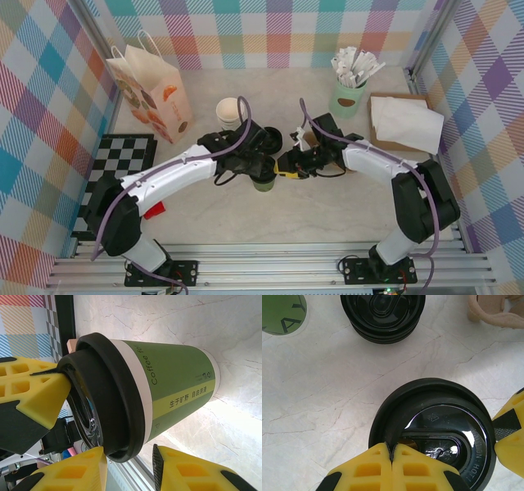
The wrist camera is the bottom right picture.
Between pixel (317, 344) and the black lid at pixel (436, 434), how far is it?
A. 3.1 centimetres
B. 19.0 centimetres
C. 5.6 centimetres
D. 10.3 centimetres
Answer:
B
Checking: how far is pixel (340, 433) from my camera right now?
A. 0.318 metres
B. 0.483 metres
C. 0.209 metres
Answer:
C
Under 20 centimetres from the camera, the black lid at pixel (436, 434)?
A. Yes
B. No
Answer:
A
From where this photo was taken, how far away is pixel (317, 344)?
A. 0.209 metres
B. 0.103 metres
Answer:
A
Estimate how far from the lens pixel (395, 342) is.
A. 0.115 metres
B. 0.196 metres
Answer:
B
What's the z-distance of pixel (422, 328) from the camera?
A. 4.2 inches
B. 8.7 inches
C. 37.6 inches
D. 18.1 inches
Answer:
B
